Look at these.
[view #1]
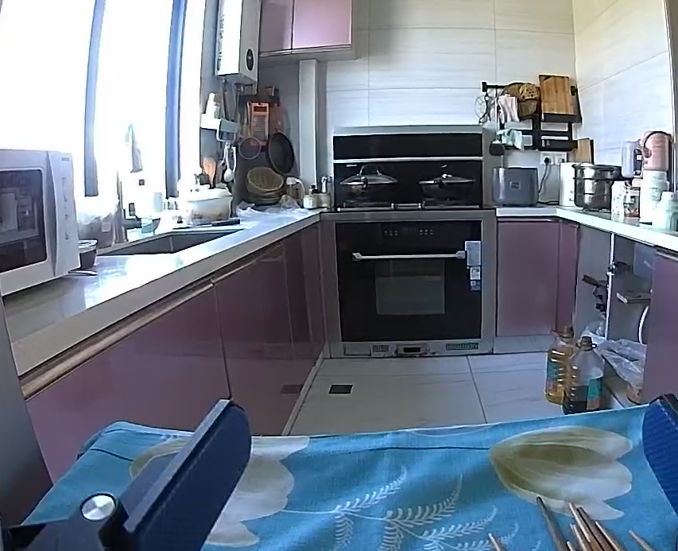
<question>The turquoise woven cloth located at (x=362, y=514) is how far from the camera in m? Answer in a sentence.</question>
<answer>In camera coordinates, the turquoise woven cloth located at (x=362, y=514) has a depth of 0.34m.</answer>
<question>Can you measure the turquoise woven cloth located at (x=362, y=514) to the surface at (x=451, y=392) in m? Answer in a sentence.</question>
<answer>The vector from the turquoise woven cloth located at (x=362, y=514) to the surface at (x=451, y=392) has a length of 1.90m.</answer>
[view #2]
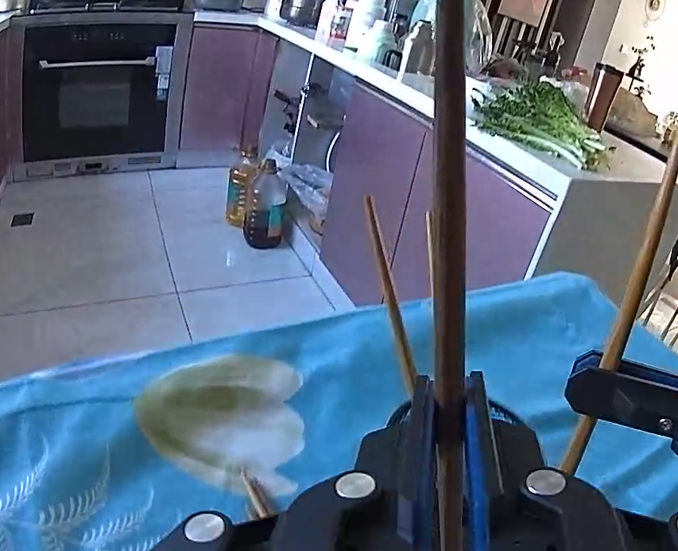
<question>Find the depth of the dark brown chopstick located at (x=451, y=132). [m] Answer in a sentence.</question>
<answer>The camera depth at the dark brown chopstick located at (x=451, y=132) is 0.09m.</answer>
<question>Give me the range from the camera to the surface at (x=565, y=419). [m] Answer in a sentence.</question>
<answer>The surface at (x=565, y=419) appears at a camera distance of 0.39m.</answer>
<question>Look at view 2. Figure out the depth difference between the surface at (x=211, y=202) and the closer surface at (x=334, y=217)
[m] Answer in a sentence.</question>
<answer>The depth of the surface at (x=211, y=202) exceeds that of the surface at (x=334, y=217) by 0.58m.</answer>
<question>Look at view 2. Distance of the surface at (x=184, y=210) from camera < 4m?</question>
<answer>yes</answer>
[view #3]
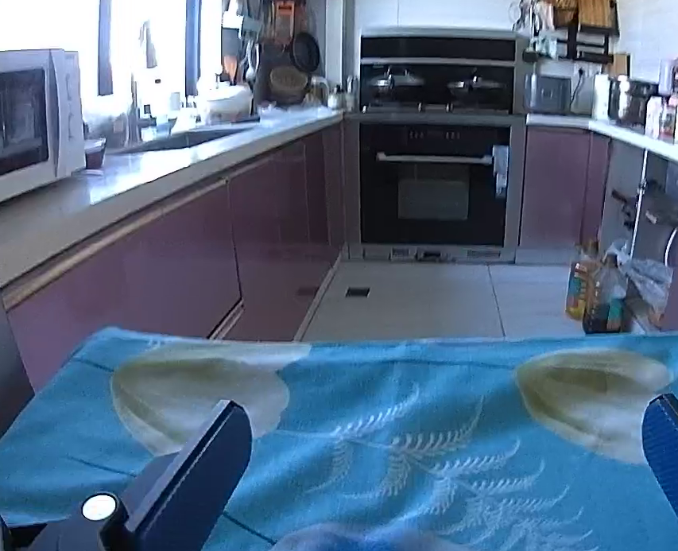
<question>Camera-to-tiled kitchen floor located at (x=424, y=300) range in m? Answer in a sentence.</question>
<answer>The estimated depth of the tiled kitchen floor located at (x=424, y=300) from the camera is 2.17m.</answer>
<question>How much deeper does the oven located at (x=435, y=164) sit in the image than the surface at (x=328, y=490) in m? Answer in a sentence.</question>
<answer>In this image, the oven located at (x=435, y=164) is behind the surface at (x=328, y=490) by roughly 2.10m.</answer>
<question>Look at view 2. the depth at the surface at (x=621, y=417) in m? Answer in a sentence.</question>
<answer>The surface at (x=621, y=417) is at a depth of 0.15m.</answer>
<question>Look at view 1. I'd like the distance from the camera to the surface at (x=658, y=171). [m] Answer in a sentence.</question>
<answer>The camera sees the surface at (x=658, y=171) at a depth of 1.62m.</answer>
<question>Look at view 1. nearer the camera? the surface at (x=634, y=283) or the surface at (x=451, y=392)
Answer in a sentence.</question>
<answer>Checking the surface at (x=634, y=283) against the surface at (x=451, y=392), the one with less depth is the surface at (x=634, y=283).</answer>
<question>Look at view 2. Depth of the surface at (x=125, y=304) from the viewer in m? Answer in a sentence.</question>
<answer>The z-distance from the camera to the surface at (x=125, y=304) is 1.53m.</answer>
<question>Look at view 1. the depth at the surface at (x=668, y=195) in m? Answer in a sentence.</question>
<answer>Looking through the camera, the surface at (x=668, y=195) is about 1.37m away.</answer>
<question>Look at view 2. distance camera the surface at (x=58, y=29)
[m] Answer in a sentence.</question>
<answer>Looking through the camera, the surface at (x=58, y=29) is about 1.73m away.</answer>
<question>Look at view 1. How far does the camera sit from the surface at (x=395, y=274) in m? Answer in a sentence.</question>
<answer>Seen from the camera, the surface at (x=395, y=274) lies at a depth of 2.53m.</answer>
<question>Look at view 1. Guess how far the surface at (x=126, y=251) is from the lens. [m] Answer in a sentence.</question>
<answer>The z-distance from the camera to the surface at (x=126, y=251) is 1.48m.</answer>
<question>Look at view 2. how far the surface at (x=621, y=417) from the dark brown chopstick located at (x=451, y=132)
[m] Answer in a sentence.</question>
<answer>distance from the surface at (x=621, y=417) to the dark brown chopstick located at (x=451, y=132) is roughly 0.12m</answer>
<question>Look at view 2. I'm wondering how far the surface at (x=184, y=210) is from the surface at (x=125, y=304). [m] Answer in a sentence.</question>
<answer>A straight line from the surface at (x=125, y=304) to the surface at (x=184, y=210) would be 0.67m long.</answer>
